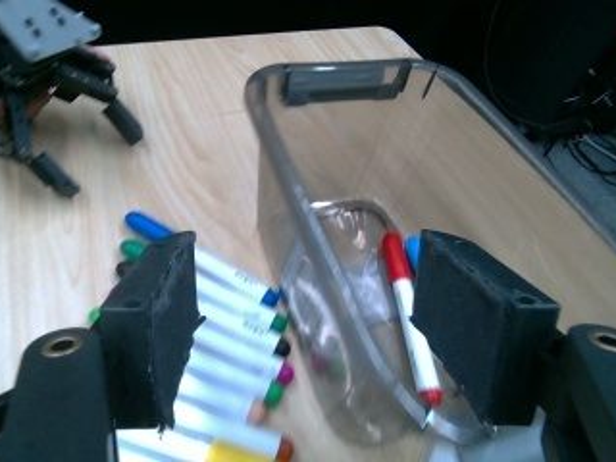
farthest of point 541,95 and point 154,364	point 541,95
depth to point 322,384 (mm)	265
point 447,301 camera range (mm)	86
camera-to-point 337,52 distance (mm)	555
point 91,206 distance to camera (mm)	328
camera depth of point 399,278 (mm)	328
